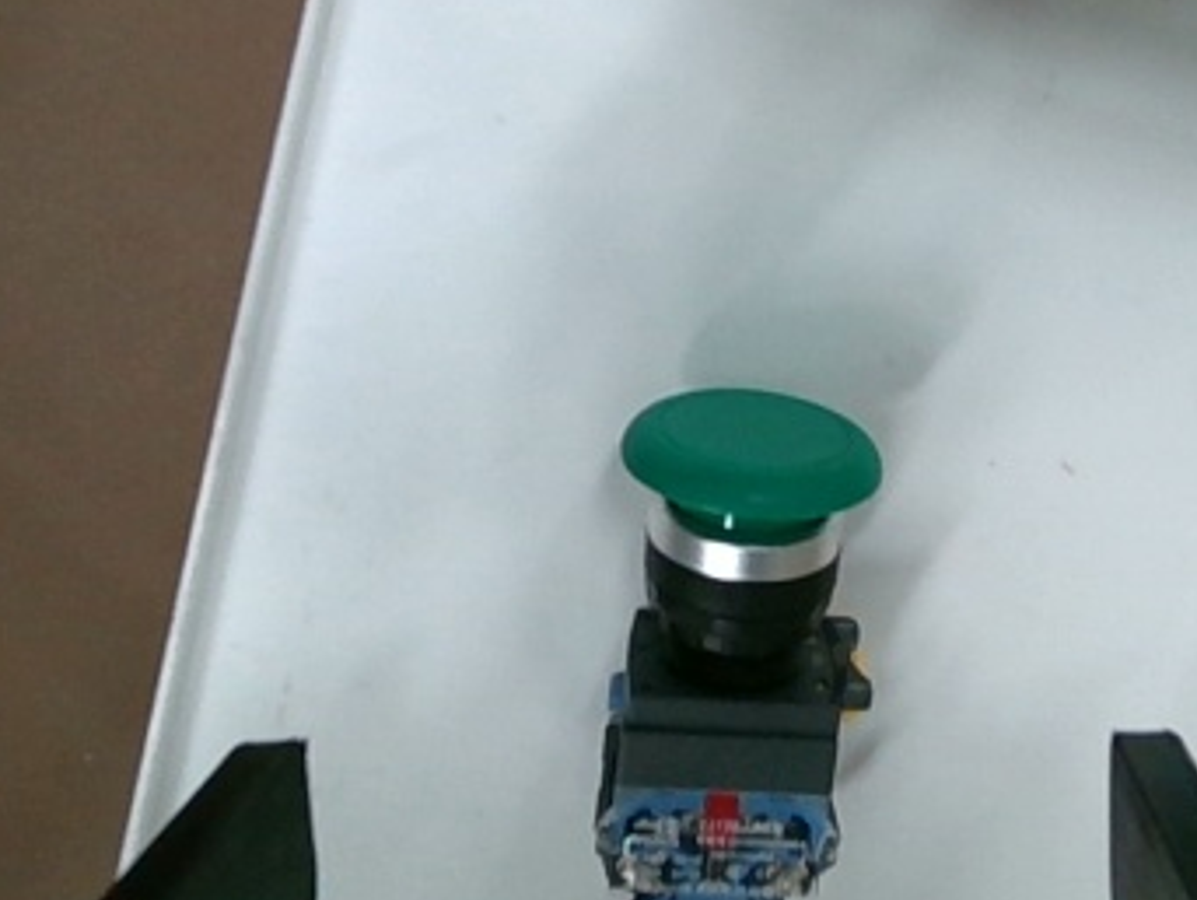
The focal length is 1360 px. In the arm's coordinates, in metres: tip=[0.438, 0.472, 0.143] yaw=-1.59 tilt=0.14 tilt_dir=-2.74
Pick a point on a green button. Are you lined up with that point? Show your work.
Green button: pixel (757, 467)
Going straight down, the gripper lands at: (709, 622)
Offset right in the image ~ 0.008 m
Offset up in the image ~ 0.022 m
Image right, in the arm's axes = (cos(yaw), sin(yaw)) = (cos(-1.59), sin(-1.59)) = (-0.019, -1.000)
Image up, in the arm's axes = (-sin(yaw), cos(yaw)) = (1.000, -0.019)
Move = offset right * image right + offset up * image up = 0.008 * (-0.019, -1.000) + 0.022 * (1.000, -0.019) = (0.022, -0.008) m
Goal = tip + move = (0.438, 0.472) + (0.022, -0.008) = (0.460, 0.464) m
Distance to move = sqrt(0.022**2 + (-0.008)**2) = 0.023 m
Lined up (within 0.02 m)? 0.023 >= 0.02, so no
